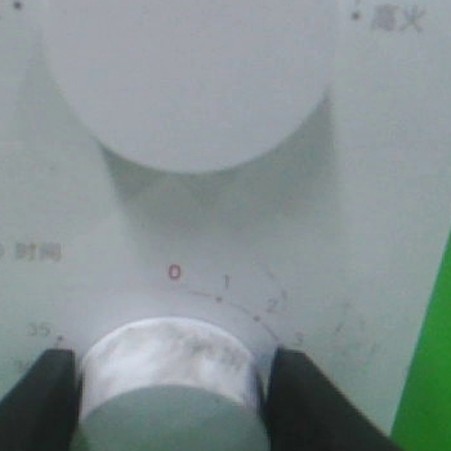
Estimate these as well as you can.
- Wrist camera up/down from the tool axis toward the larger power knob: up
